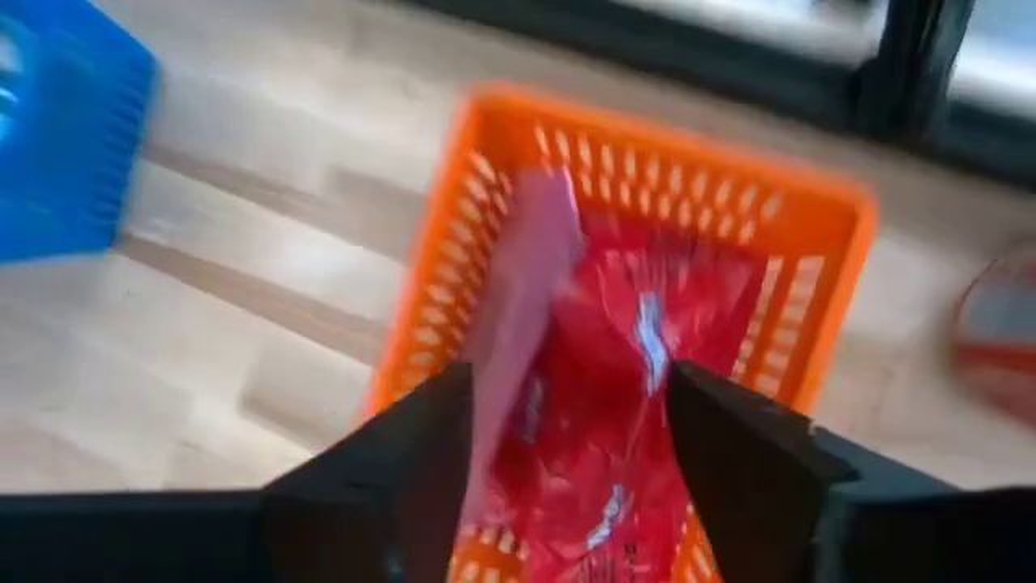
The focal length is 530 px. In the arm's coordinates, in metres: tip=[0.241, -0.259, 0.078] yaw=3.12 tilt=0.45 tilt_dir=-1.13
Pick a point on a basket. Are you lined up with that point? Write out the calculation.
Basket: pixel (488, 276)
Where the gripper would land: (600, 358)
Error right in the image ≈ -0.035 m
Error up in the image ≈ 0.025 m
Image right, in the arm's axes = (cos(yaw), sin(yaw)) = (cos(3.12), sin(3.12)) = (-1.000, 0.022)
Image up, in the arm's axes = (-sin(yaw), cos(yaw)) = (-0.022, -1.000)
Move = error right × image right + error up × image up = -0.035 × (-1.000, 0.022) + 0.025 × (-0.022, -1.000) = (0.034, -0.026) m
Target = tip + move = (0.241, -0.259) + (0.034, -0.026) = (0.275, -0.285) m
Distance to move = √(0.034² + (-0.026)²) = 0.043 m
Lined up (within 0.02 m)? 0.043 ≥ 0.02, so no
